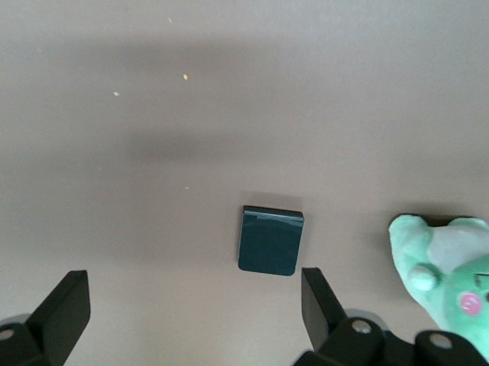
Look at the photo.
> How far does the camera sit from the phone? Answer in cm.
Maybe 42.9 cm.
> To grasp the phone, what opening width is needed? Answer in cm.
Best guess: 7.0 cm.
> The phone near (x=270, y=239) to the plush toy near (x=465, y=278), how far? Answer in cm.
Estimated: 19.6 cm.
